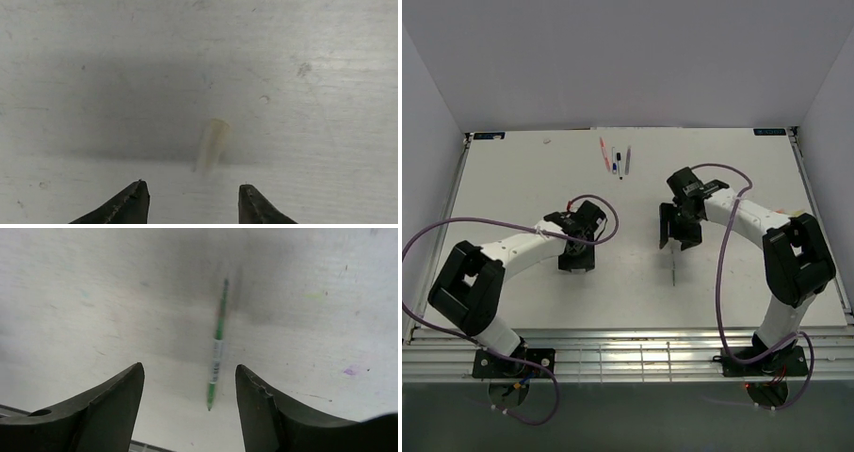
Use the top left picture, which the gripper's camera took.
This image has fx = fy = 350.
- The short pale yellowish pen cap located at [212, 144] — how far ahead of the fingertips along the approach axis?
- 27 mm.
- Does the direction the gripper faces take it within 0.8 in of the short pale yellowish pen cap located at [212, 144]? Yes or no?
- Yes.
